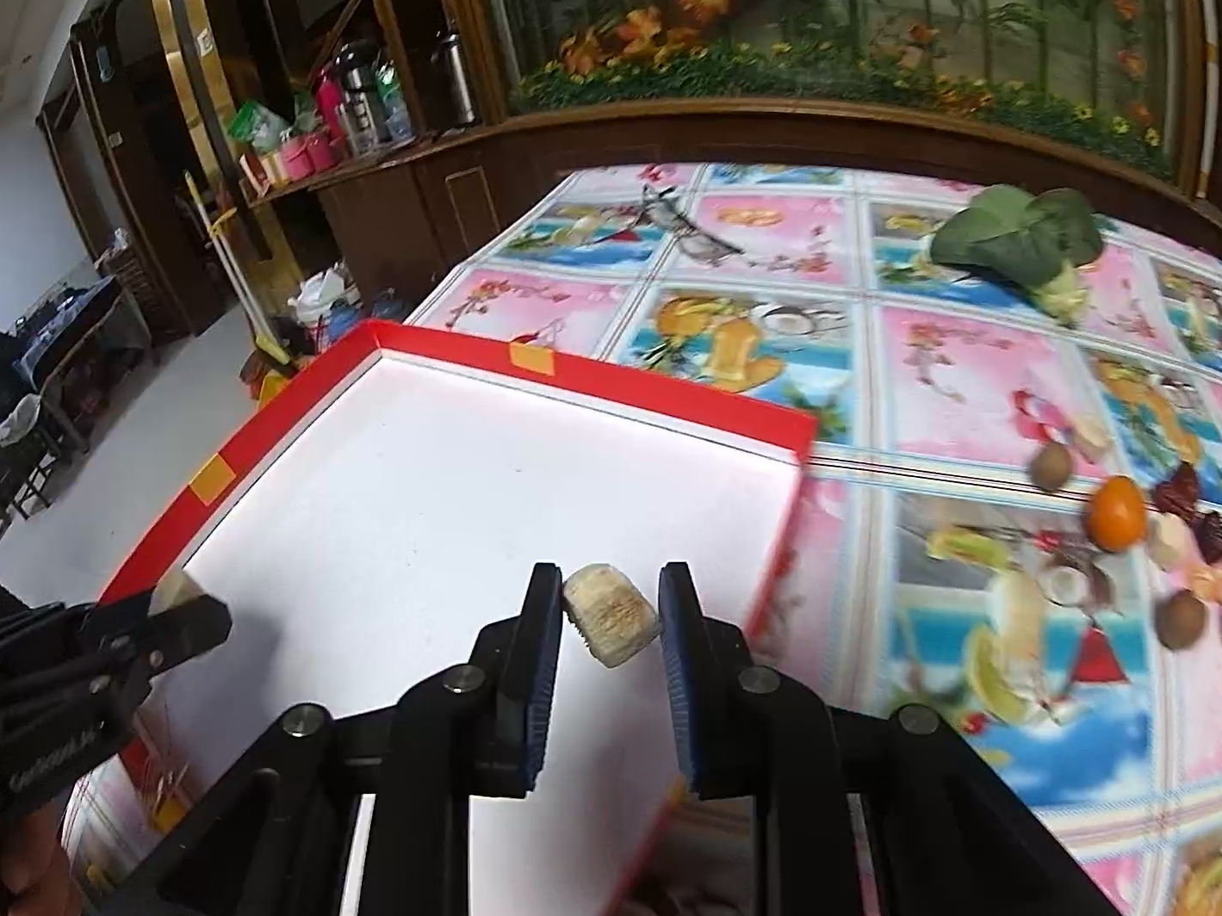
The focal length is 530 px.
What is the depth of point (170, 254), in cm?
216.7
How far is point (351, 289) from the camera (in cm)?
149.7
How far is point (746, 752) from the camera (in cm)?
6.5
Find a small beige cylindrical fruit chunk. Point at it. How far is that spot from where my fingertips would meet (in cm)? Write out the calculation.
Where the fingertips would meet: at (610, 594), depth ~ 12.9 cm
Small beige cylindrical fruit chunk: at (614, 619), depth ~ 11.2 cm
Ahead = object depth - fingertip depth = 11.2 - 12.9 = -1.7 cm
Right of the fingertips ~ 0.1 cm
Down from the fingertips ~ 0.1 cm
Total distance = sqrt(ahead**2 + right**2 + down**2) = sqrt((-1.7)**2 + 0.1**2 + 0.1**2) = 1.7 cm
